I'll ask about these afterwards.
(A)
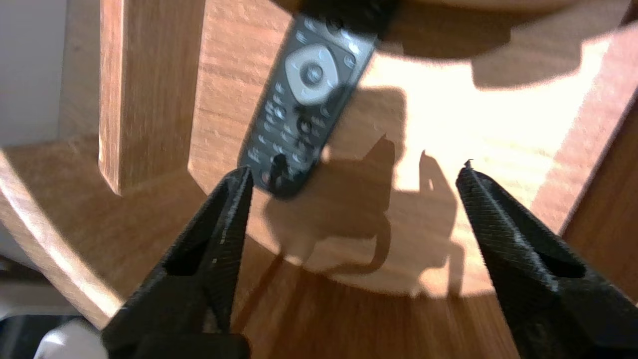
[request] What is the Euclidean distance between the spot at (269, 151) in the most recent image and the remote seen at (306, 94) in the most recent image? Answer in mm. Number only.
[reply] 45
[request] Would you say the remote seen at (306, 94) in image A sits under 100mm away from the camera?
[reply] no
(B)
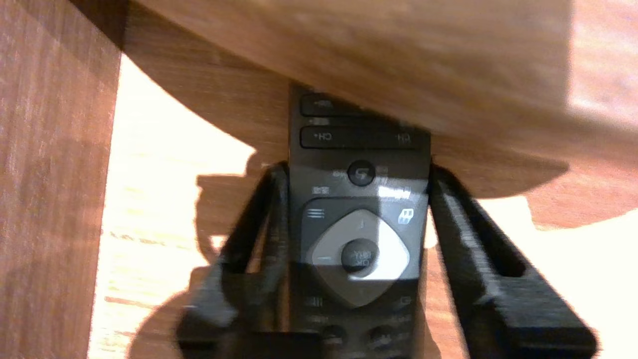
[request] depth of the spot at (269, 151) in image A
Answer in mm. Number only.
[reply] 215
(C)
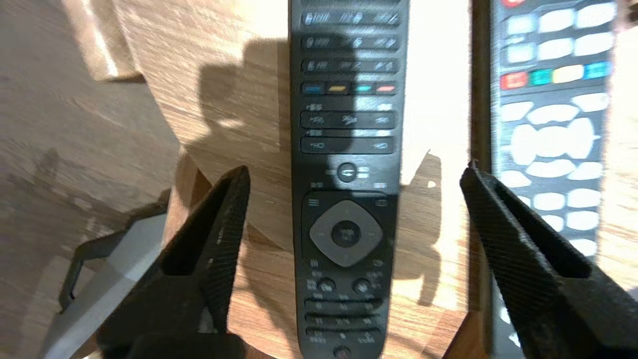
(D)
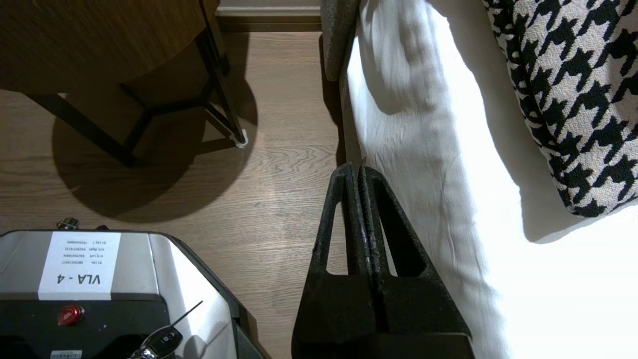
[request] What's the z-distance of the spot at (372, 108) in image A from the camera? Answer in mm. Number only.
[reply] 207
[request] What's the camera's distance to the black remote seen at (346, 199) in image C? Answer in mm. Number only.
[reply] 130
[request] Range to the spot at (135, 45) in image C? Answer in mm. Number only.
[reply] 154
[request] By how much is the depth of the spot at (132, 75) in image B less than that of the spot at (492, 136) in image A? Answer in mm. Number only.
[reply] 46
